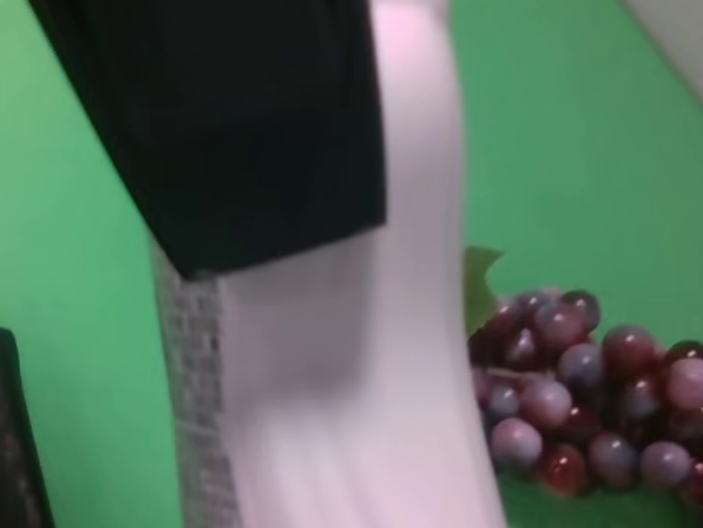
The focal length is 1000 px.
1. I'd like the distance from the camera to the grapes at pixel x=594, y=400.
I'd estimate 38.9 cm.
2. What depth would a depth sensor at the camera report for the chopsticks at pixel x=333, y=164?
I'd need a view that shows the chopsticks, and this one doesn't.
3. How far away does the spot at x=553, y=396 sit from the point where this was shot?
I'd estimate 37.9 cm.
